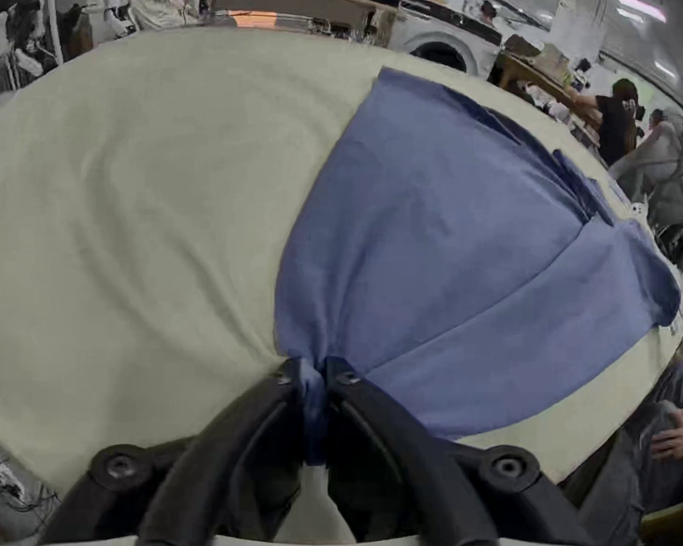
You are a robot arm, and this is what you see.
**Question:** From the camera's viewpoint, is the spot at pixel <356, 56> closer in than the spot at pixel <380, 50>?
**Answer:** yes

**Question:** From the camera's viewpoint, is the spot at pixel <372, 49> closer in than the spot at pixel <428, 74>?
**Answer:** no

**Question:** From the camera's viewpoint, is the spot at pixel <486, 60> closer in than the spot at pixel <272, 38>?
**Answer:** no

